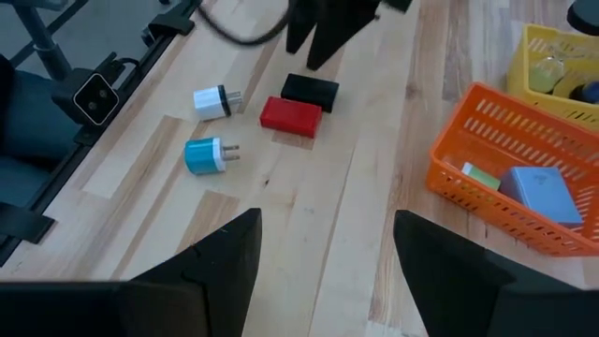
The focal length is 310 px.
Moving your eyes upward from the bottom of the picture, which do you hit first: the white charger cube near (211,101) or the light-blue block near (538,191)?
the light-blue block

Once the picture is given a quarter turn to the right, is the light-blue block near (538,191) positioned lower or higher than the white charger cube near (211,101)?
lower

Turn the picture a full 360 degrees. Is the light-blue block near (538,191) now to the right or left of the white charger cube near (211,101)?
right

